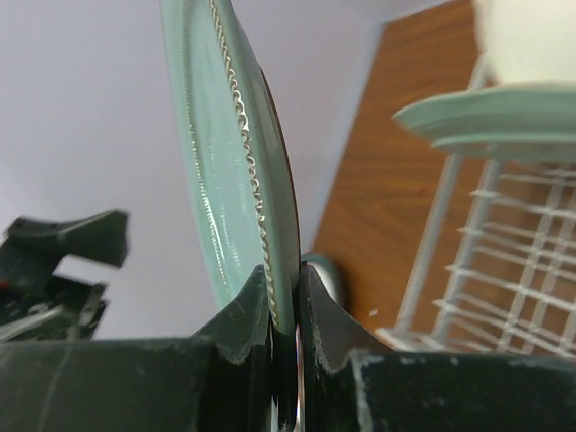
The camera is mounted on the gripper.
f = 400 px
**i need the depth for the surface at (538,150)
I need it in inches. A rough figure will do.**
10 in

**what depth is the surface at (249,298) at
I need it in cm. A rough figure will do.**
10 cm

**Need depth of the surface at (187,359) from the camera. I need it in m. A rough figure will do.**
0.03 m

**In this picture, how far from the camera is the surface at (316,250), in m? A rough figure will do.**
0.76 m

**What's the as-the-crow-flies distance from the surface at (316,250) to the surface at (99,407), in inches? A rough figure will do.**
29 in

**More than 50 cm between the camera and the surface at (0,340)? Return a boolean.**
false

